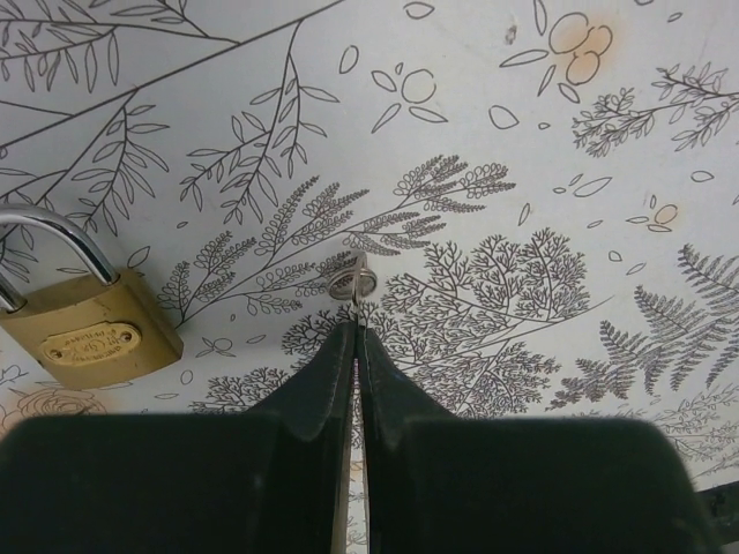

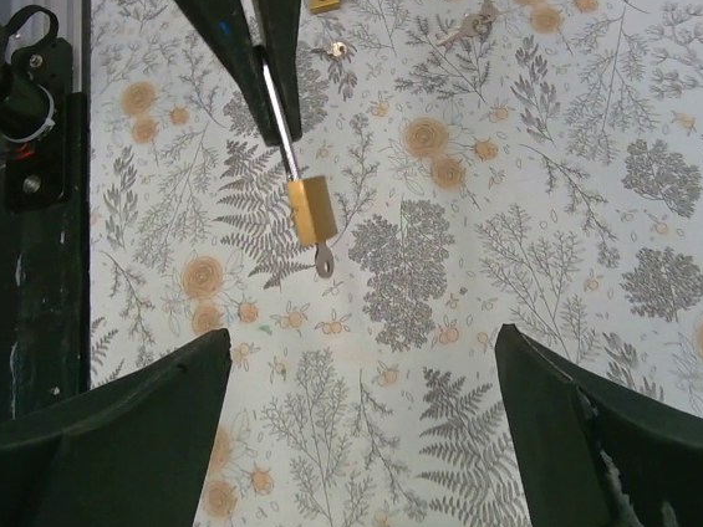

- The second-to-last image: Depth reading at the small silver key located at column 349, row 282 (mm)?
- approx. 139mm
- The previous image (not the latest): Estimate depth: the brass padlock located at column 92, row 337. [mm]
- approx. 121mm
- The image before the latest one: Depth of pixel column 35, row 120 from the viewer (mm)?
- approx. 98mm
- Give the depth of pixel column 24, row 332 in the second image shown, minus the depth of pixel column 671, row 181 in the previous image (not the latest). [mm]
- 335mm
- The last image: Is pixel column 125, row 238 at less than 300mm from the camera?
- no
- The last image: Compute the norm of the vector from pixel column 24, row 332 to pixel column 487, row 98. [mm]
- approx. 485mm
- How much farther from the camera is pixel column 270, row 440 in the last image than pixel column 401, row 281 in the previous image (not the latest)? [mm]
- 254mm
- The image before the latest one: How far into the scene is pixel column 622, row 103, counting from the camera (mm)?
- approx. 117mm
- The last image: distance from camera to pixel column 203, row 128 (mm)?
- approx. 492mm
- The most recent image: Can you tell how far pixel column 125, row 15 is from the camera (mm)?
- approx. 554mm
